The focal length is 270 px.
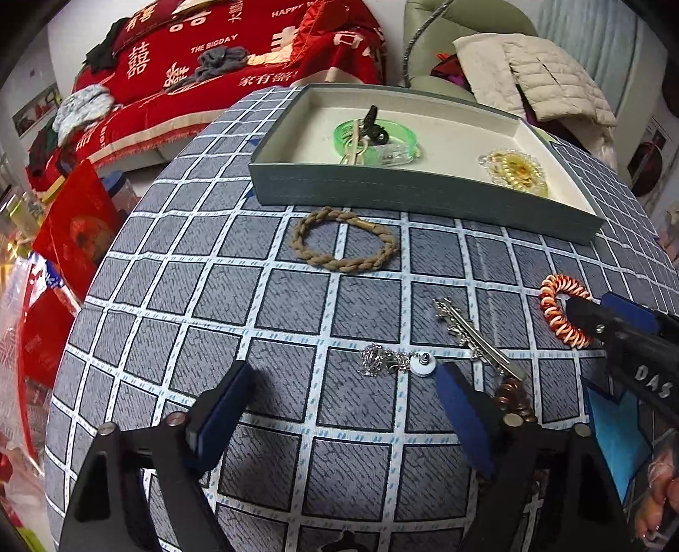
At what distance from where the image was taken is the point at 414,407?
107 mm

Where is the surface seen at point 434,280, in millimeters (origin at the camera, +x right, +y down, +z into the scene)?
(54, 2, 146)

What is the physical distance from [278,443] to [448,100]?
1.244 ft

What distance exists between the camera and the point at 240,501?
0.263ft

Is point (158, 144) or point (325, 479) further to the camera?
point (158, 144)

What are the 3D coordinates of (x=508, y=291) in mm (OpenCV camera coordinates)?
(103, 8, 141)

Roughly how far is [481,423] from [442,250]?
11.3 cm

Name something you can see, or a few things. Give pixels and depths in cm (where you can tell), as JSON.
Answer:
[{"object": "silver chain", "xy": [387, 362]}, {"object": "orange-white coil band", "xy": [557, 314]}, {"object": "grey-green tray", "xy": [385, 193], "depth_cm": 16.6}, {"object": "beige jacket", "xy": [546, 78]}, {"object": "green bangle", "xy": [407, 134]}, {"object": "copper bead bracelet", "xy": [513, 397]}]

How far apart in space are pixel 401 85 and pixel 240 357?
912mm

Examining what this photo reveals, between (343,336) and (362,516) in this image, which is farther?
(343,336)

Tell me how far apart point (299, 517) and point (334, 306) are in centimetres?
10.5

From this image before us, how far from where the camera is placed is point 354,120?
0.222 m

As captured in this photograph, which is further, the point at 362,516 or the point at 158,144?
the point at 158,144

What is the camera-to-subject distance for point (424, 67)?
0.733 m

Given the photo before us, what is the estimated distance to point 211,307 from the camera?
13.6 cm

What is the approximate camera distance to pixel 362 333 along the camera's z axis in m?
0.128

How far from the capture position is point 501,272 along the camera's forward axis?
0.149 metres

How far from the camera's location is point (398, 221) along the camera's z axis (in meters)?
0.173
